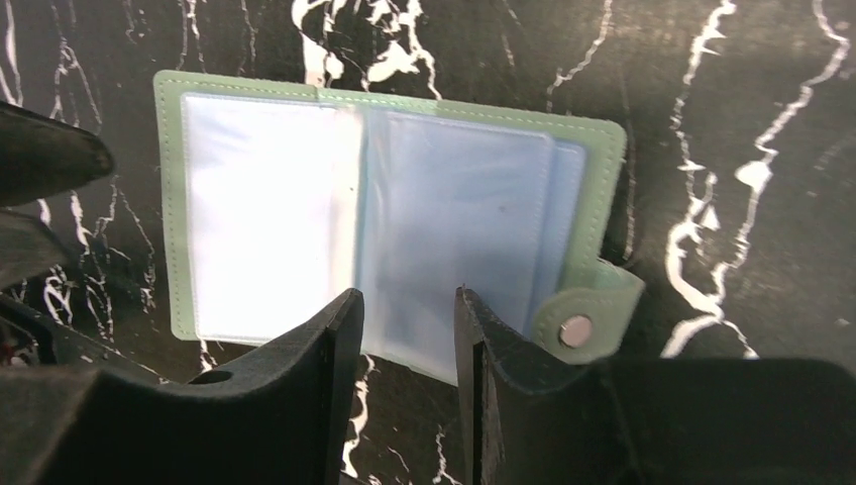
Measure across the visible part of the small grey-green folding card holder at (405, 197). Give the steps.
Real size ≈ 15.8 cm
Edges: (163, 209), (598, 258)
Apparent size = √((598 - 163)² + (258 - 209)²) = 438 px
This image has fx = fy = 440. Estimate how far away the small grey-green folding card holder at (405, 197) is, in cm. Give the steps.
Distance = focal length × real size / apparent size = 440 × 15.8 / 438 = 15.9 cm
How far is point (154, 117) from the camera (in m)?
0.199
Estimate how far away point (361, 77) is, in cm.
15.3
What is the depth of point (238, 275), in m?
0.170
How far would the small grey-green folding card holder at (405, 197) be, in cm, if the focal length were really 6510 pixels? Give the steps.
Distance = focal length × real size / apparent size = 6510 × 15.8 / 438 = 234.8 cm
